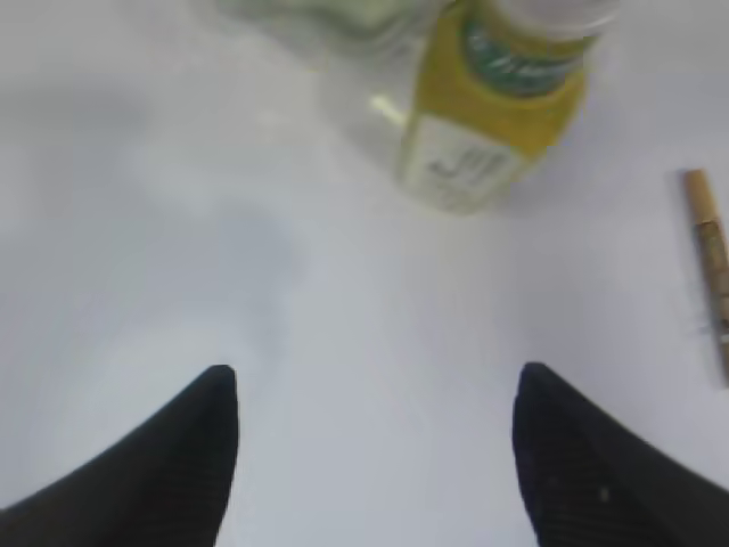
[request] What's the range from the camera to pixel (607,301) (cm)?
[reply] approx. 32.6 centimeters
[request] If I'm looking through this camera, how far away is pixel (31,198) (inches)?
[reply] approx. 12.7 inches
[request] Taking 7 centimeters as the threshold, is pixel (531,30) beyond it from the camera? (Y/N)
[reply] Y
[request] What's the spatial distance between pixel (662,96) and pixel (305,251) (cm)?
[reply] approx. 23.4 centimeters
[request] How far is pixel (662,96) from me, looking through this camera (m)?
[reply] approx. 0.342 meters
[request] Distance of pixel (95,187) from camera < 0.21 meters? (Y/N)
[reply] N
